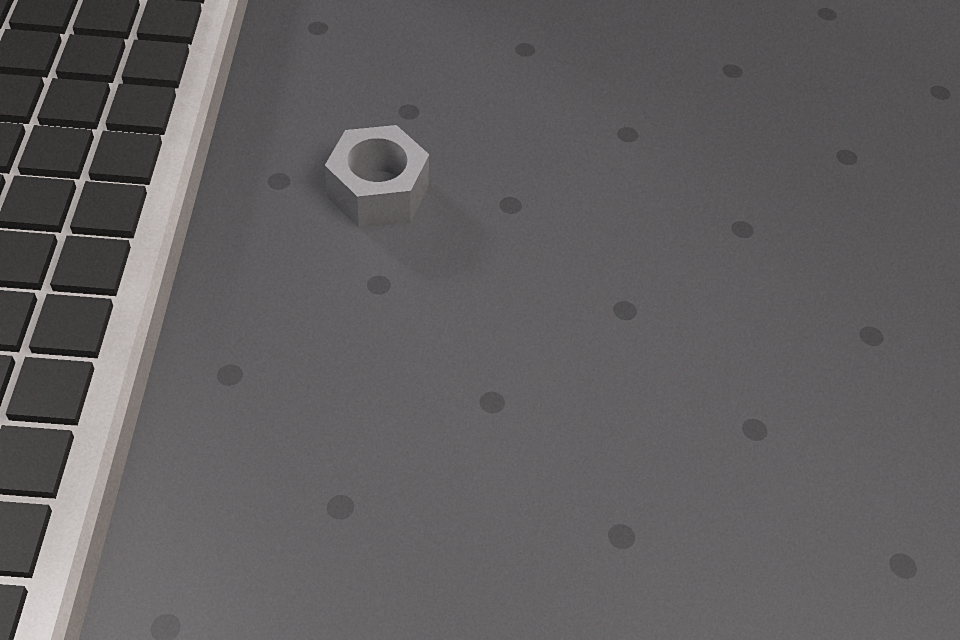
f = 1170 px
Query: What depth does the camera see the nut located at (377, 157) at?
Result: The camera sees the nut located at (377, 157) at a depth of 0.340 metres.
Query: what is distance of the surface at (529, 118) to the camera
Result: The distance between the camera and the surface at (529, 118) comes out to 0.361 metres.
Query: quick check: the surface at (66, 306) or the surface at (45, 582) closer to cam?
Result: In the comparison between the surface at (66, 306) and the surface at (45, 582), the closer to the camera is the surface at (45, 582).
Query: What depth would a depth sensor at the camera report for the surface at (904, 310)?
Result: Along the camera's viewing axis, the surface at (904, 310) is 0.326 metres out.
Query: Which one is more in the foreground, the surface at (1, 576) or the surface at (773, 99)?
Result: Of the surface at (1, 576) and the surface at (773, 99), the shallower in depth is the surface at (1, 576).
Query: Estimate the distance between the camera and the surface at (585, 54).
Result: The camera sees the surface at (585, 54) at a depth of 0.380 metres.
